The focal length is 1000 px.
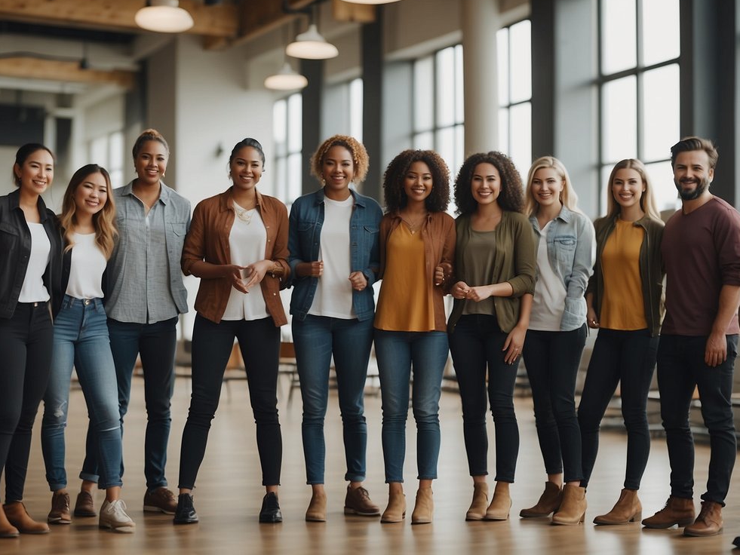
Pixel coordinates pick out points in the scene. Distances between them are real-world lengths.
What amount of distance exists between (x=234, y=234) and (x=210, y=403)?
73 cm

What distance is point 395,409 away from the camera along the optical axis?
4.37m

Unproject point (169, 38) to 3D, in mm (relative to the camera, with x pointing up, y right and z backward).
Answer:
(3634, -3043, -15025)

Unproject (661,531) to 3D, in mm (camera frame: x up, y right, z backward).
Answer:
(-1069, 1227, -4273)

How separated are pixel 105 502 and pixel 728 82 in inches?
257

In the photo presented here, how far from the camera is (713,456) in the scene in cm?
423

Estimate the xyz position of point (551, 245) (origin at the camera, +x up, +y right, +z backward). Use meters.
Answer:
(0.14, 0.80, -4.46)

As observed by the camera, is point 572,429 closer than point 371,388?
Yes

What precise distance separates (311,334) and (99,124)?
1529 centimetres

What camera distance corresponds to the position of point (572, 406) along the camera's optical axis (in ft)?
14.4

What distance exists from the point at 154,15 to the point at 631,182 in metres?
5.34

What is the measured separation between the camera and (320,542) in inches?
154

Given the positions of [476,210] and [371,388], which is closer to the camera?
[476,210]

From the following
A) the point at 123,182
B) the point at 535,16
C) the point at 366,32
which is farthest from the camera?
the point at 123,182

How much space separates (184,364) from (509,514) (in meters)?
6.95

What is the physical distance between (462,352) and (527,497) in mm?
1101

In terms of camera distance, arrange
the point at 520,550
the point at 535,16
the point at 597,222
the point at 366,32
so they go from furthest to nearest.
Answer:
the point at 366,32 > the point at 535,16 > the point at 597,222 > the point at 520,550

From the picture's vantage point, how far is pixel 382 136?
12666mm

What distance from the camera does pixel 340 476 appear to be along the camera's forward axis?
18.1ft

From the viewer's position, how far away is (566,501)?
4.37 meters

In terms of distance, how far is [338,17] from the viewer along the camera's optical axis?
38.6 feet

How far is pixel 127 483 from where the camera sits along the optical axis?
5168mm
